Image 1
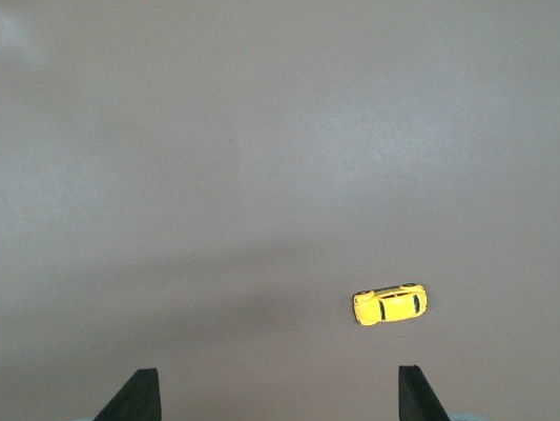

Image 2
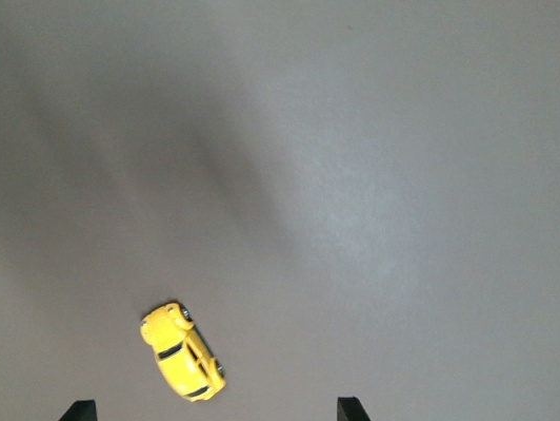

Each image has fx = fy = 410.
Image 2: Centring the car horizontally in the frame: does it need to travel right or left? right
